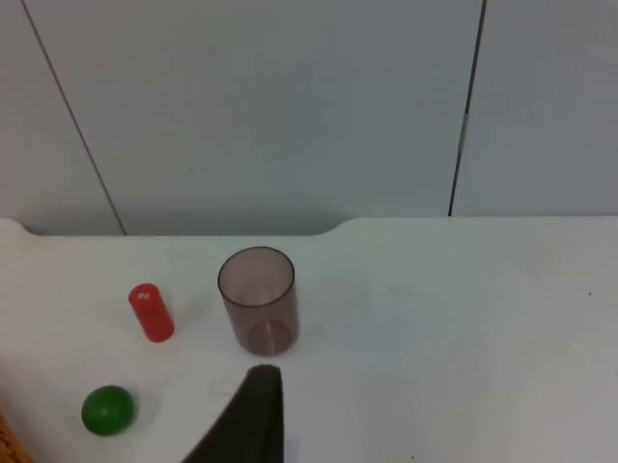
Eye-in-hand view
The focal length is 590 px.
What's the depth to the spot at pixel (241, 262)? 22 in
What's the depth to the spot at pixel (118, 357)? 24 in
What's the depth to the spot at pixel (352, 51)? 21 in
